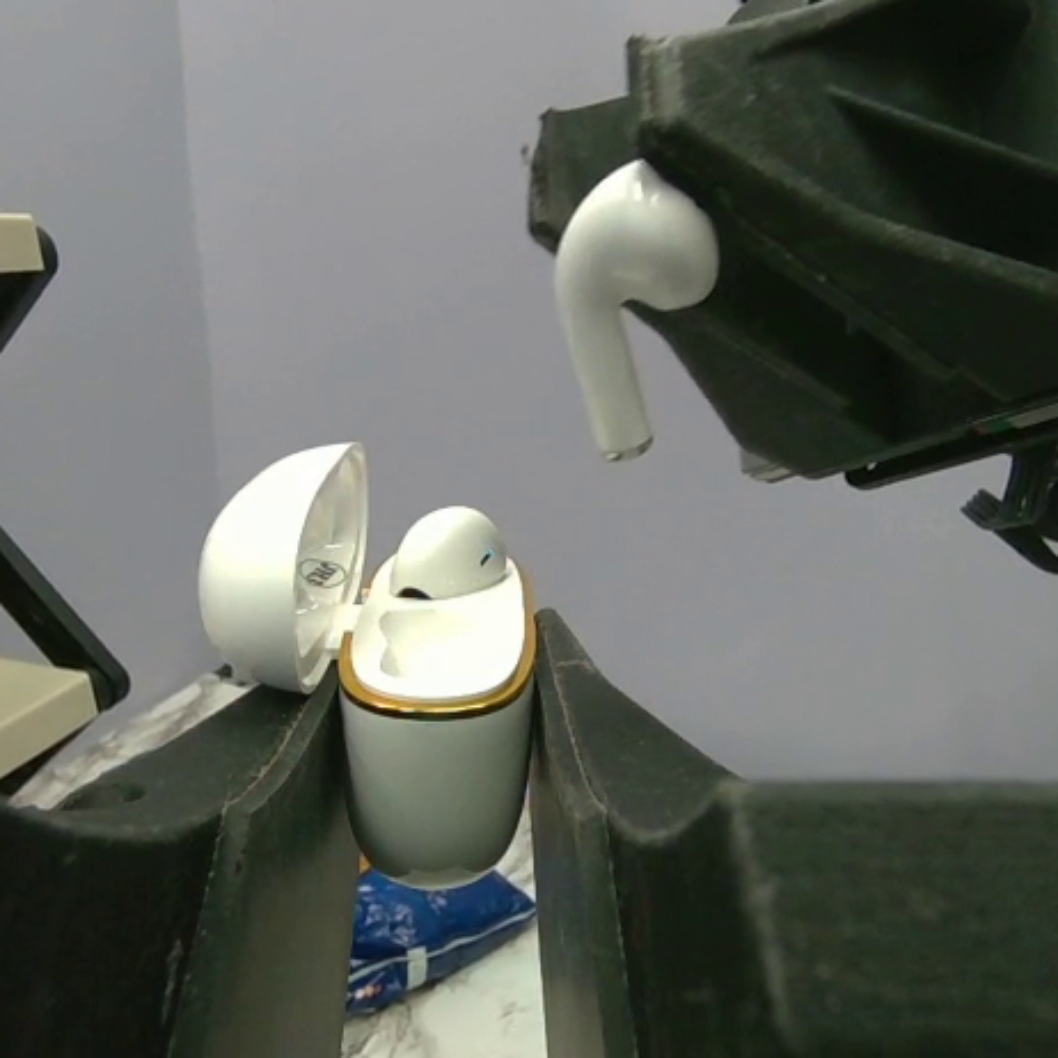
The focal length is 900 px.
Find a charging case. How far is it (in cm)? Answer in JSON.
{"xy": [431, 669], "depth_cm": 10.3}
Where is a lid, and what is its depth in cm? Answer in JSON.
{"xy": [285, 543], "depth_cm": 9.8}
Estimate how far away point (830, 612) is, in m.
0.678
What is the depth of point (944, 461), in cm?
14.3
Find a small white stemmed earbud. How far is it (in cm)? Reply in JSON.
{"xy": [642, 243], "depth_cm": 8.8}
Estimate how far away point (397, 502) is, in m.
0.817
